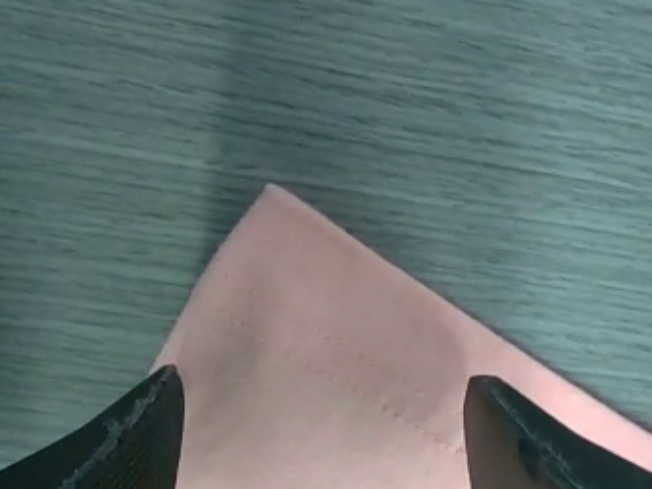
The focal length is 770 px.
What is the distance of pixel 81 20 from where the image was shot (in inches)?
5.69

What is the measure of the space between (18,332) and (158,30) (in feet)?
0.21

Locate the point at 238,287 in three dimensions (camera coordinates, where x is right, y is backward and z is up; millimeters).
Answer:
(-17, -153, -9)

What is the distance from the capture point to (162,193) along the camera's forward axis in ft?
0.49

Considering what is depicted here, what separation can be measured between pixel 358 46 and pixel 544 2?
3.7 centimetres

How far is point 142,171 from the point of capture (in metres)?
0.15

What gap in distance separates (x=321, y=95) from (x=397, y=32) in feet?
0.06

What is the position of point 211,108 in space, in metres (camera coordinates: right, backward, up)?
(-0.022, -0.149, 0.026)

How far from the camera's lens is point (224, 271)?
0.15 metres

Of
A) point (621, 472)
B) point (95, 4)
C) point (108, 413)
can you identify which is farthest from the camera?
point (95, 4)

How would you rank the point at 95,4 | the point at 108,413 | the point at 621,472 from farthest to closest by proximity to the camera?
the point at 95,4 → the point at 108,413 → the point at 621,472

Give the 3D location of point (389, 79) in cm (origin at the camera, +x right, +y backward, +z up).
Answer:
(1.2, -15.0, 3.2)

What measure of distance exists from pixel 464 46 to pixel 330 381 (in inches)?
2.82

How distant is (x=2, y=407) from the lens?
0.507ft

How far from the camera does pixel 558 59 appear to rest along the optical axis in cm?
15.2

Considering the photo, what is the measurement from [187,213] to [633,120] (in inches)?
3.58

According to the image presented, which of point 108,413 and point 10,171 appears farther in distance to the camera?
point 10,171

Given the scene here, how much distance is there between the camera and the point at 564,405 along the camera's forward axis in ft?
0.53

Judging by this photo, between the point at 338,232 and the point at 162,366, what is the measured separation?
4.5 cm

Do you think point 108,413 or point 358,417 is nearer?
point 108,413

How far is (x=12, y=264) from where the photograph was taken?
0.494 ft

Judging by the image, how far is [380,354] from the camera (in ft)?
0.52

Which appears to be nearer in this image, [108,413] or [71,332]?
[108,413]
